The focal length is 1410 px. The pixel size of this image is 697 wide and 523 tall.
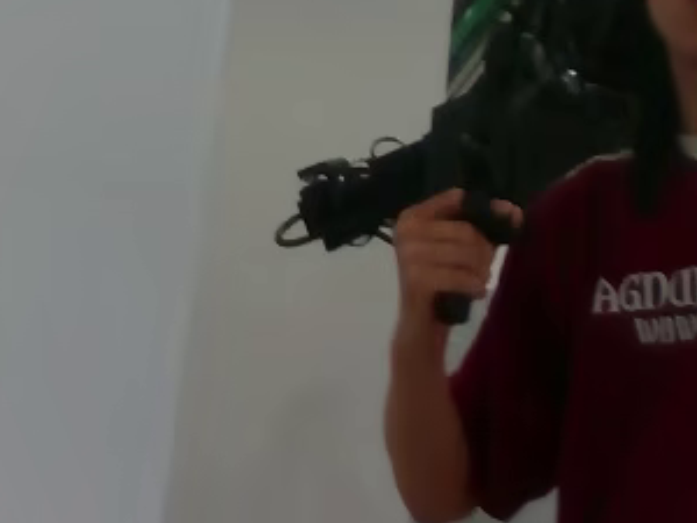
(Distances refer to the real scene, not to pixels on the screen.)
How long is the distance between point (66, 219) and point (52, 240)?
0.047 ft

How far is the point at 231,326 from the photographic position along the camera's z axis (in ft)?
5.527

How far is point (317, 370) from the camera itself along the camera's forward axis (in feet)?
5.592

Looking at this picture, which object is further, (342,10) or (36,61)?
(342,10)

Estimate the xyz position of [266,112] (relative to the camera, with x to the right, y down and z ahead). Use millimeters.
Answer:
(-100, -182, 1721)

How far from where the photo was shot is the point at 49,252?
79.1cm

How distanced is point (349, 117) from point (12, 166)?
98.1cm

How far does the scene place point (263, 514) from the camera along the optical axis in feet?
5.476

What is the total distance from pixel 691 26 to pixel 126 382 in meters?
0.582

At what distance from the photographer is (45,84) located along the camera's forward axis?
0.800 meters

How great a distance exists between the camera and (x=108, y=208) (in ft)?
2.626

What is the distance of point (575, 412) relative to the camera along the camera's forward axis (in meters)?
1.171

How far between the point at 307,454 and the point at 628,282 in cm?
65.3

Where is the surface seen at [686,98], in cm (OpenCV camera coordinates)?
(26.9, -13.1, 115.6)

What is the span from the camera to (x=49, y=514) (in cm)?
77.4

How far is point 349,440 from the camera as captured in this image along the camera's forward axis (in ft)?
5.602

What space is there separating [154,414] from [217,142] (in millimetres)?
938

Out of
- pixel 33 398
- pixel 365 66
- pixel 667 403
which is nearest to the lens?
pixel 33 398

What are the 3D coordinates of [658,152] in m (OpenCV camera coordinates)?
(0.247, -0.088, 1.160)

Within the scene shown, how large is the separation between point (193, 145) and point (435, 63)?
99.9 centimetres

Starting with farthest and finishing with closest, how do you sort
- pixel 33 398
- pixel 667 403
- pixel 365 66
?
pixel 365 66 → pixel 667 403 → pixel 33 398

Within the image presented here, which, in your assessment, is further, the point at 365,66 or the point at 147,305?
the point at 365,66
